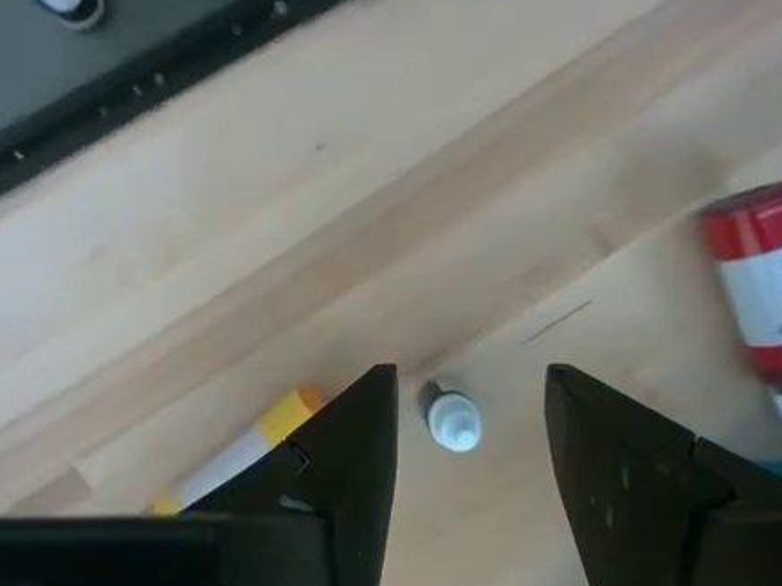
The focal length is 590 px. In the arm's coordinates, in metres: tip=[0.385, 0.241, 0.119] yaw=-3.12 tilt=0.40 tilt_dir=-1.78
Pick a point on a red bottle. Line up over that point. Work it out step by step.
Red bottle: pixel (761, 242)
Spot straight below the gripper: (424, 354)
Offset right in the image ≈ 0.123 m
Offset up in the image ≈ 0.042 m
Image right, in the arm's axes = (cos(yaw), sin(yaw)) = (cos(-3.12), sin(-3.12)) = (-1.000, -0.022)
Image up, in the arm's axes = (-sin(yaw), cos(yaw)) = (0.022, -1.000)
Move = offset right * image right + offset up * image up = 0.123 * (-1.000, -0.022) + 0.042 * (0.022, -1.000) = (-0.122, -0.045) m
Goal = tip + move = (0.385, 0.241) + (-0.122, -0.045) = (0.263, 0.196) m
Length of the move = sqrt((-0.122)^2 + (-0.045)^2) = 0.130 m
Lined up to begin with (within 0.02 m)? 0.130 >= 0.02, so no
